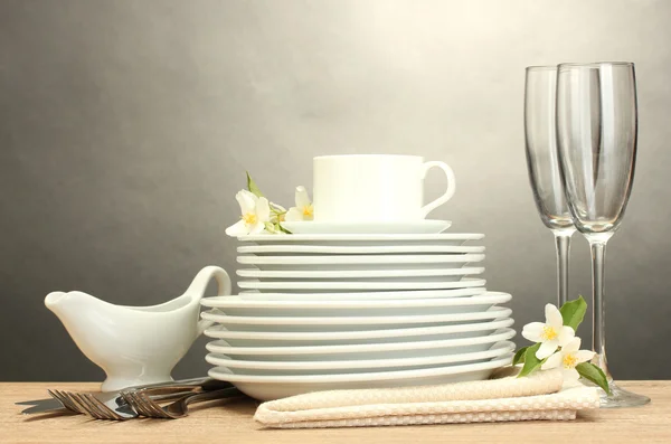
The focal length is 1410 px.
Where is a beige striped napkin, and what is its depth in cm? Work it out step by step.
Location: (435, 405)
Opposite edges: (257, 415), (596, 395)
Span in pixels = sqrt((596 - 257)**2 + (415 - 395)**2) = 340 px
True span ~ 22.1 cm
Depth = focal length * true span / span in pixels = 1410 * 22.1 / 340 = 91.7 cm
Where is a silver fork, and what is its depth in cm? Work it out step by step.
Location: (121, 403)
Opposite edges: (67, 407), (228, 383)
Span in pixels = sqrt((228 - 67)**2 + (407 - 383)**2) = 163 px
True span ~ 11.1 cm
Depth = focal length * true span / span in pixels = 1410 * 11.1 / 163 = 96.0 cm
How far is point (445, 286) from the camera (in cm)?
98.9
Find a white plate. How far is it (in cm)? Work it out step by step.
Location: (355, 333)
Opposite edges: (207, 336), (511, 324)
Span in pixels = sqrt((511 - 207)**2 + (336 - 324)**2) = 304 px
True span ~ 20.7 cm
Depth = focal length * true span / span in pixels = 1410 * 20.7 / 304 = 96.0 cm
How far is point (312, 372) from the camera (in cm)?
95.7
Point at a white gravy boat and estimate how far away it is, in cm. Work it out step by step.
Location: (136, 331)
Opposite edges: (74, 340), (228, 293)
Span in pixels = sqrt((228 - 74)**2 + (340 - 293)**2) = 161 px
True span ~ 12.0 cm
Depth = focal length * true span / span in pixels = 1410 * 12.0 / 161 = 105.1 cm
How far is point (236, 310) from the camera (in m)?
0.983
